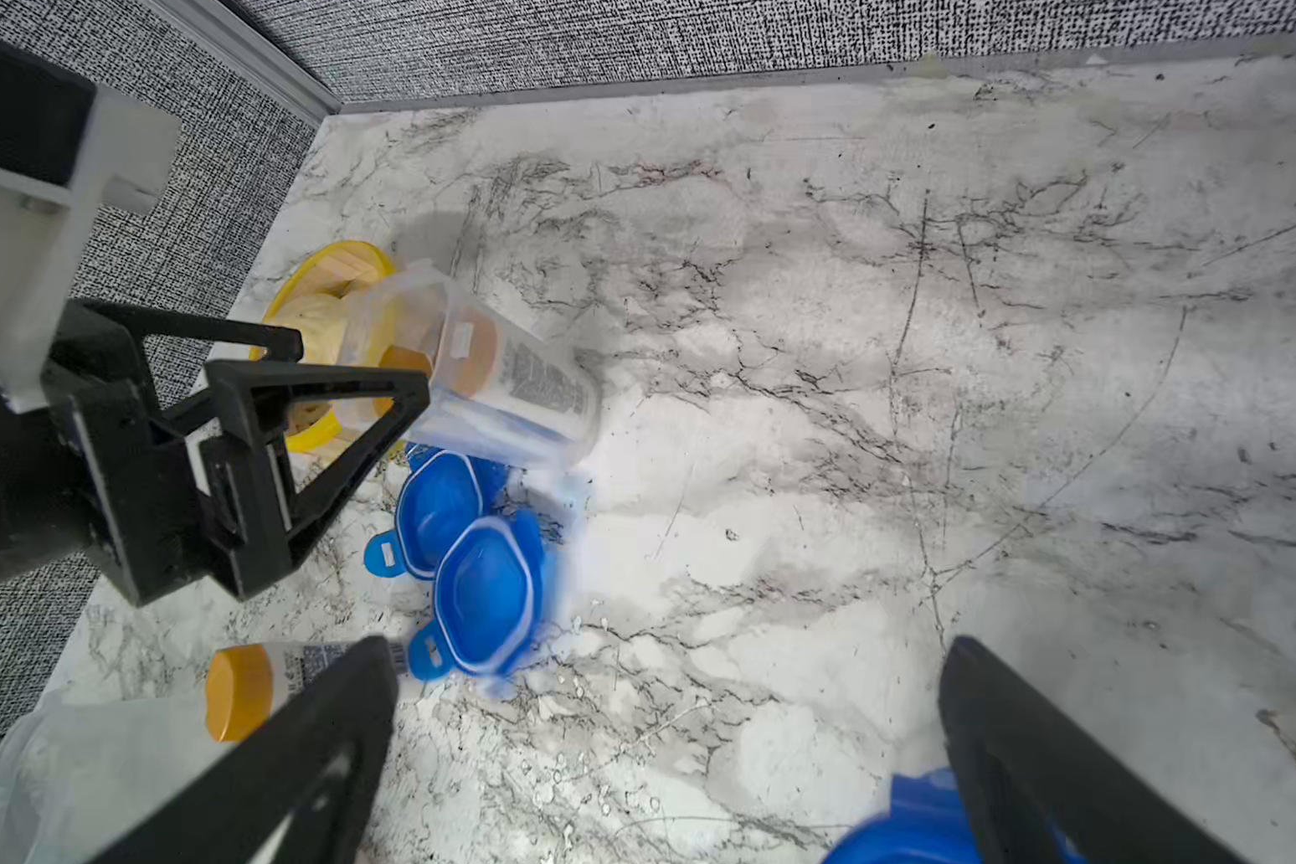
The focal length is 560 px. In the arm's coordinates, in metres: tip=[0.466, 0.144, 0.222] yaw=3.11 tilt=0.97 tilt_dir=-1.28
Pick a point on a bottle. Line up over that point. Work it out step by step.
Bottle: at (258, 675)
Where the gripper would land: (856, 651)
Offset right in the image ≈ -0.278 m
Offset up in the image ≈ -0.013 m
Image right, in the arm's axes = (cos(yaw), sin(yaw)) = (cos(3.11), sin(3.11)) = (-1.000, 0.032)
Image up, in the arm's axes = (-sin(yaw), cos(yaw)) = (-0.032, -1.000)
Move = offset right × image right + offset up × image up = -0.278 × (-1.000, 0.032) + (-0.013) × (-0.032, -1.000) = (0.278, 0.004) m
New position = tip + move = (0.466, 0.144) + (0.278, 0.004) = (0.744, 0.148) m
Distance to move = √(0.278² + 0.004²) = 0.278 m
Lined up before moving (within 0.02 m)? 0.278 ≥ 0.02, so no
